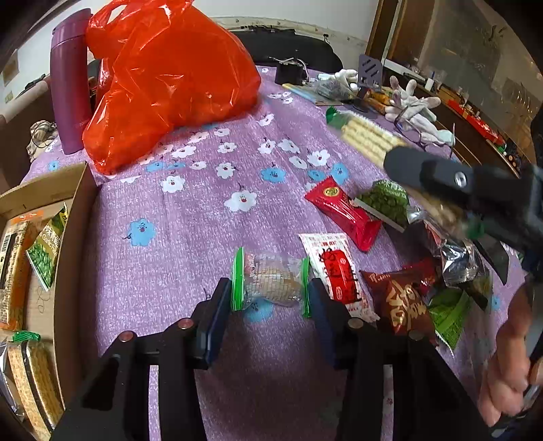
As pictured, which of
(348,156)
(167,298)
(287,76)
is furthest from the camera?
(287,76)

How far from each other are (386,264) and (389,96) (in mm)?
391

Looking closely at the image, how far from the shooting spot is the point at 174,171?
0.568ft

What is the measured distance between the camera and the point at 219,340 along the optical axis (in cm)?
7.9

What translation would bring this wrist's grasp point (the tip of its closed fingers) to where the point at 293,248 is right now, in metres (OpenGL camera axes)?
(0.016, 0.021, -0.019)

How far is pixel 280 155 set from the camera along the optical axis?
7.76 inches

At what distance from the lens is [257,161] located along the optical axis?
19.9cm

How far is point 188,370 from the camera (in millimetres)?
53

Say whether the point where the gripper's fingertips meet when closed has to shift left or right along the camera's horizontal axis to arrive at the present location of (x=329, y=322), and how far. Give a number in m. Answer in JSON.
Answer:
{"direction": "right", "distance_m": 0.025}

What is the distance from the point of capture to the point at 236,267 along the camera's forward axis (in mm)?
124

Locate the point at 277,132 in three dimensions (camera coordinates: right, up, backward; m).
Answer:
(0.007, 0.109, -0.219)

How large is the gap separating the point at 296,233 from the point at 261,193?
0.152ft

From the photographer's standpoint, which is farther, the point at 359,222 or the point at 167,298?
the point at 359,222

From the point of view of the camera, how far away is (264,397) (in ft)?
0.294

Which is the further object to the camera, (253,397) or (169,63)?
(169,63)

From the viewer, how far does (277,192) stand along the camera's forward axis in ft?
0.585

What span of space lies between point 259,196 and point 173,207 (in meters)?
0.072

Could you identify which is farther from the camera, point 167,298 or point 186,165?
point 186,165

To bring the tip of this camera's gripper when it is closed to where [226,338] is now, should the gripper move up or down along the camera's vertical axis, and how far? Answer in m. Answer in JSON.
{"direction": "down", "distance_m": 0.030}

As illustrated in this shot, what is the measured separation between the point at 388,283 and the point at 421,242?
0.074m

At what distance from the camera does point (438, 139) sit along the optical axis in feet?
0.973

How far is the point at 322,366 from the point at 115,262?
0.517ft

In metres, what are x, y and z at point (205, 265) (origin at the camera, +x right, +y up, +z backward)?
(-0.043, -0.025, -0.133)

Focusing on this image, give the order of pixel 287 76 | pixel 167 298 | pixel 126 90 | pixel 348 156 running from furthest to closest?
pixel 287 76
pixel 348 156
pixel 126 90
pixel 167 298

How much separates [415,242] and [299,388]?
0.156 metres

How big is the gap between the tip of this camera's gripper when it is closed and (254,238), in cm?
3.5

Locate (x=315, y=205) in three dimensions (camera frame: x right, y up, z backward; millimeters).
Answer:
(37, 19, -170)
